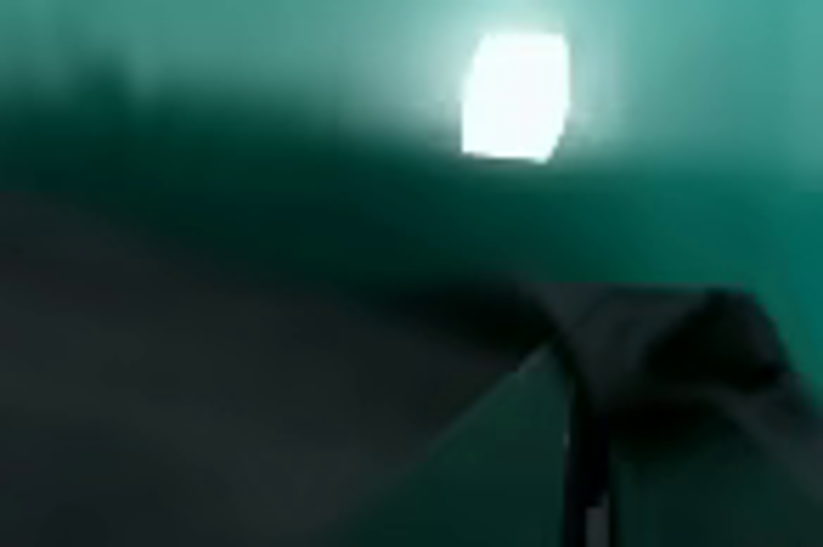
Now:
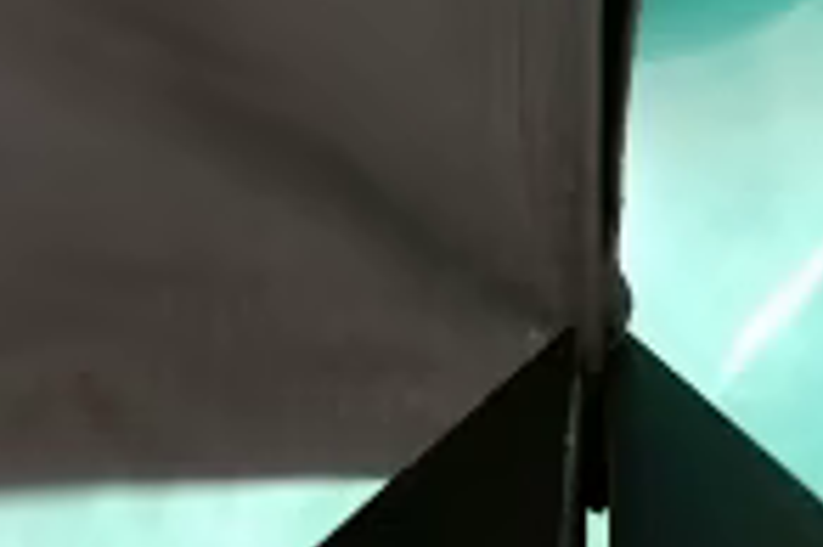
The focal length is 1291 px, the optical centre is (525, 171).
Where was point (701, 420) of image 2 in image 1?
on the gripper
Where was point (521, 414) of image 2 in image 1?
on the gripper
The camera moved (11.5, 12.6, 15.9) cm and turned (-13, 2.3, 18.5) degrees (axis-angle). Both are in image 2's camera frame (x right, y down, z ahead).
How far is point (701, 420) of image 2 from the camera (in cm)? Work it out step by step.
Same point in image 1: it moves with the camera, so can't triangulate
Depth ~ 13.6 cm
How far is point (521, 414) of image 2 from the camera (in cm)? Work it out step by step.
Same point in image 1: it moves with the camera, so can't triangulate
Depth ~ 13.7 cm
